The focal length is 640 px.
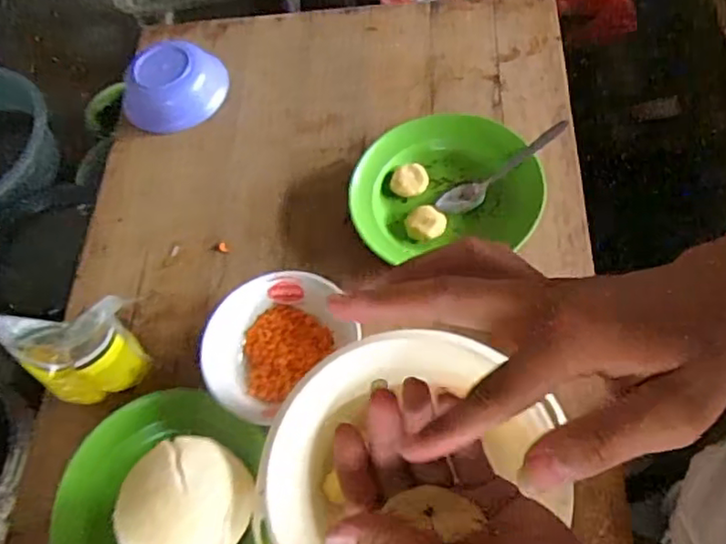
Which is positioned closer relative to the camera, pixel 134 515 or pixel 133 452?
pixel 134 515

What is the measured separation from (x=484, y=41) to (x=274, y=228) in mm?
368

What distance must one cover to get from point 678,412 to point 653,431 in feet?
0.041

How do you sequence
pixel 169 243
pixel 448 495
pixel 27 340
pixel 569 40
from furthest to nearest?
pixel 569 40, pixel 169 243, pixel 27 340, pixel 448 495

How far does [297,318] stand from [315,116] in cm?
28.9

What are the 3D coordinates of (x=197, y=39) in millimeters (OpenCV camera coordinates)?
(-239, -336, 923)

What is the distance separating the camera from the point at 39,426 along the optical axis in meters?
1.104

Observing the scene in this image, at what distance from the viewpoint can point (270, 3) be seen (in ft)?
6.210

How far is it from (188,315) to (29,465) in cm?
57.5

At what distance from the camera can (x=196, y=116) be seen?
85.1 cm

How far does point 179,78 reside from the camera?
846 millimetres

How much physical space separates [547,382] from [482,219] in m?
0.472

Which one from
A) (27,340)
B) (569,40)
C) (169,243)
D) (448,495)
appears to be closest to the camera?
(448,495)

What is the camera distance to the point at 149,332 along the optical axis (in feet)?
2.332

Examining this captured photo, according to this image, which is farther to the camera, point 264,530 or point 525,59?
point 525,59

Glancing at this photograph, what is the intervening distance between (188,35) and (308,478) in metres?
0.680

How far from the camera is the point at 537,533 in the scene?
30.7cm

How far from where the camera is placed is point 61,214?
62.85 inches

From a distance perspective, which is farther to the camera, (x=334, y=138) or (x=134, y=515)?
(x=334, y=138)

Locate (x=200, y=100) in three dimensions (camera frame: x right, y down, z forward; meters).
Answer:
(-0.217, -0.228, 0.852)

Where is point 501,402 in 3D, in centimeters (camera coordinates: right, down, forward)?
(5.8, 5.5, 26.9)

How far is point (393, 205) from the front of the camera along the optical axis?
0.752 meters

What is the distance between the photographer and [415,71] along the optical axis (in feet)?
2.746
